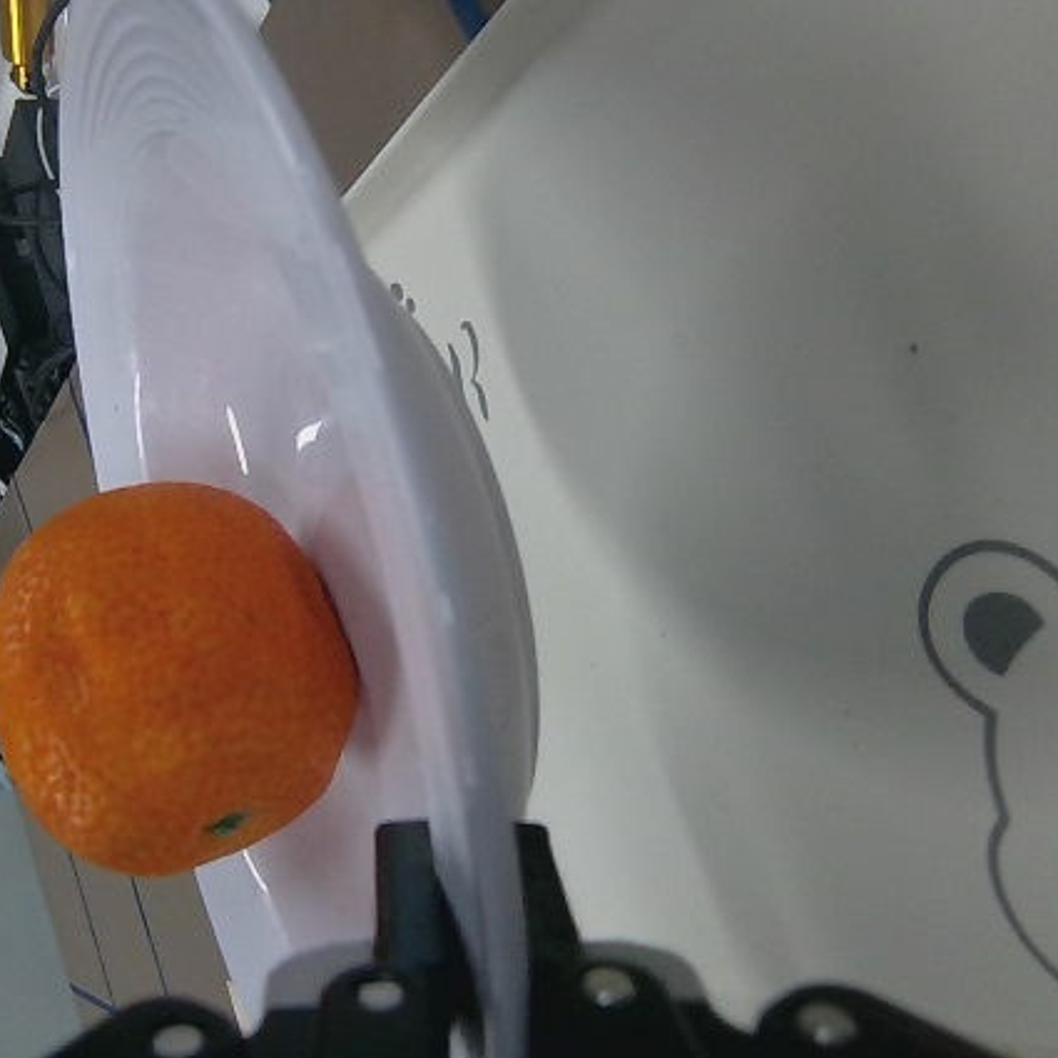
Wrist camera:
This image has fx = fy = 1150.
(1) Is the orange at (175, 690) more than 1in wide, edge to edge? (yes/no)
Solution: Yes
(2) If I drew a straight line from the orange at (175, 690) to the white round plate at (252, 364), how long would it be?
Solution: 7.7cm
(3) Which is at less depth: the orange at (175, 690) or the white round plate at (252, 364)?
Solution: The orange
